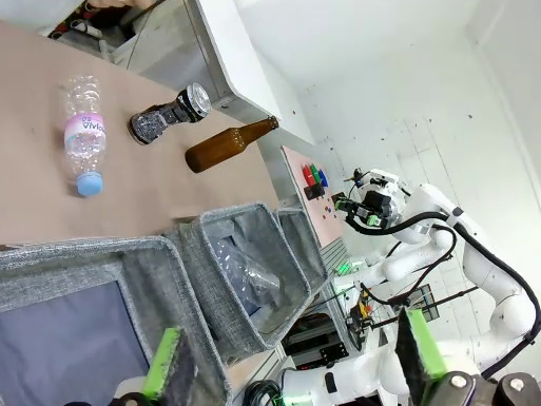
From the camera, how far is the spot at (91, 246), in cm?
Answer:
32.8 centimeters, roughly.
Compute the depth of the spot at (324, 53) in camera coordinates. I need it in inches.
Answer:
115.5 inches from the camera.
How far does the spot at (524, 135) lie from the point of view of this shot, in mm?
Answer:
Somewhere near 2935 millimeters.
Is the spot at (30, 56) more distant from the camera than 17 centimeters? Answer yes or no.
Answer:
yes
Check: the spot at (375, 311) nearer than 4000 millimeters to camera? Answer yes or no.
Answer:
yes
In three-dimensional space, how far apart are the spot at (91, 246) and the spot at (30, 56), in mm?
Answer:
It comes to 298 millimeters.
